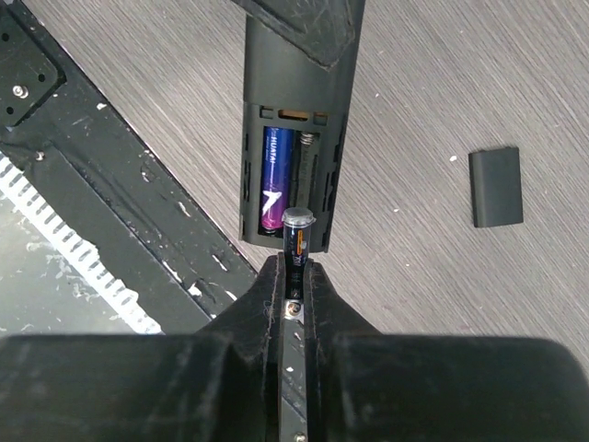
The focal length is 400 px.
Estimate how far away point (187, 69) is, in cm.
32.0
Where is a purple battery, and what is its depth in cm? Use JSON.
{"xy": [280, 137], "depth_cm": 14.7}
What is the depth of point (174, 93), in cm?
32.5
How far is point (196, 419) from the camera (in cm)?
3.3
